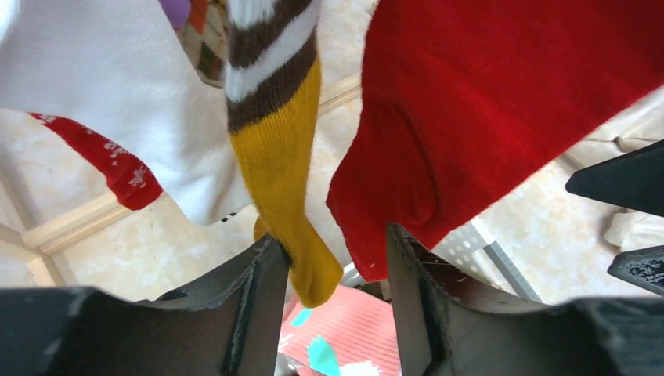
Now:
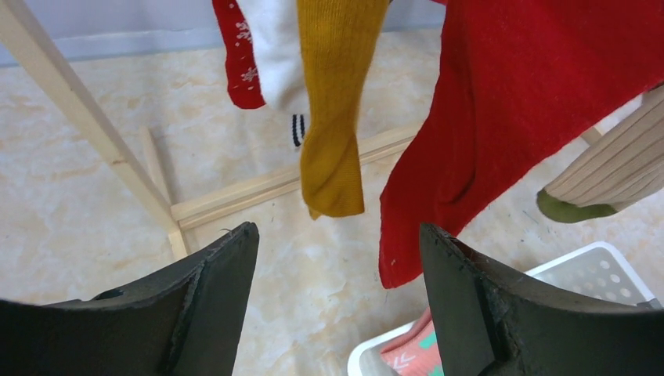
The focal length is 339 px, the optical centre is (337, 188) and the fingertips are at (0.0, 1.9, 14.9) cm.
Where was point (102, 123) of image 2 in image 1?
out of view
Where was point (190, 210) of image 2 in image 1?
[51, 232]
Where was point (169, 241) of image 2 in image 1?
[30, 270]
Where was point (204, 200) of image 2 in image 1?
[69, 217]
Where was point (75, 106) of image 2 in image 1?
out of view
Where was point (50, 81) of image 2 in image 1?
out of view
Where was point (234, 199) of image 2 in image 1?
[102, 213]
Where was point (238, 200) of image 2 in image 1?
[108, 213]
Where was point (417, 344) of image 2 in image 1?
[289, 323]
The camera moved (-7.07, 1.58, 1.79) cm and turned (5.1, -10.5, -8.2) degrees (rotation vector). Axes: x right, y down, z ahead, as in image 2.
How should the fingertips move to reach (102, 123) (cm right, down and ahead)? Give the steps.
Match in image 1: out of view, so can't triangulate
Estimated depth ~ 21.2 cm
Right of the camera ~ -14.9 cm
Down from the camera ~ -4.1 cm
Offset = (right, down, depth) - fingertips = (-14.9, -4.1, 21.2) - (0.0, 1.9, 14.9) = (-14.9, -6.0, 6.3) cm
Between the fingers? no
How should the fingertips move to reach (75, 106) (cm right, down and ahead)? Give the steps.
Match in image 1: out of view, so can't triangulate
Estimated depth ~ 18.8 cm
Right of the camera ~ -14.8 cm
Down from the camera ~ -4.6 cm
Offset = (right, down, depth) - fingertips = (-14.8, -4.6, 18.8) - (0.0, 1.9, 14.9) = (-14.8, -6.5, 3.9) cm
Between the fingers? no
